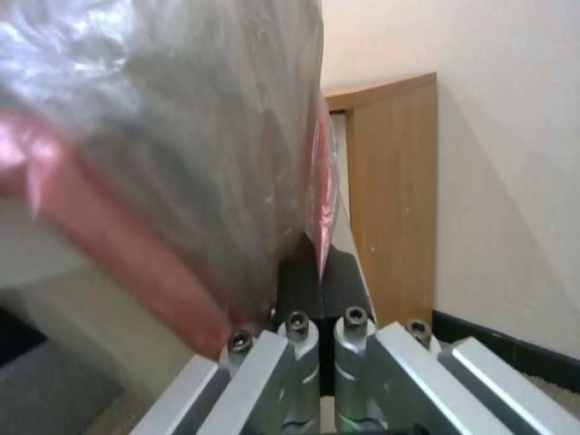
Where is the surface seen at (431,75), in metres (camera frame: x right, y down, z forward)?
(0.250, -0.193, 0.518)

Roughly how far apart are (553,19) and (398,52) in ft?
0.76

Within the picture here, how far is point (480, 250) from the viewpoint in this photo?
1.873 ft

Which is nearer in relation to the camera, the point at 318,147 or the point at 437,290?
the point at 318,147

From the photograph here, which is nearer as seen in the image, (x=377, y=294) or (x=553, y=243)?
(x=377, y=294)

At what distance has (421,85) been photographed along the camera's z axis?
480mm

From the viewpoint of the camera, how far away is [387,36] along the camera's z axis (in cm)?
58.8

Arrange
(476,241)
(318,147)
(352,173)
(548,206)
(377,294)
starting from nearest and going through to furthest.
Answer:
(318,147) < (352,173) < (377,294) < (548,206) < (476,241)

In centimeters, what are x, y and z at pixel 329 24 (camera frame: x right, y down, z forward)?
(8.7, -33.1, 65.9)

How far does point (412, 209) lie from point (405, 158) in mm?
79

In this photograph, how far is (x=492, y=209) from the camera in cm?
54.2

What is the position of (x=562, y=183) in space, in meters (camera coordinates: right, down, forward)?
(0.439, -0.044, 0.468)

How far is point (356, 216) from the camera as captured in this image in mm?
358

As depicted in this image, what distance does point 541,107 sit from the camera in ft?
1.52

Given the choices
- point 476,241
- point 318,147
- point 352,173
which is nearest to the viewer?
point 318,147

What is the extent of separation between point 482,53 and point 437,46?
2.92 inches

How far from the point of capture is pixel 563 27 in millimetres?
427

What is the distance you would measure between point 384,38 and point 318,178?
1.846 feet

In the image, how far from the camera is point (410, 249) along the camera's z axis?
0.51 metres

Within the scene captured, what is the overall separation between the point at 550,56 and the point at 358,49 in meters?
0.33

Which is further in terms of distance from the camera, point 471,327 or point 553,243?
point 471,327

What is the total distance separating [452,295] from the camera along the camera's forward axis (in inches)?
24.79

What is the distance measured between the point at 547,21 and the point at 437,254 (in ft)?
1.14
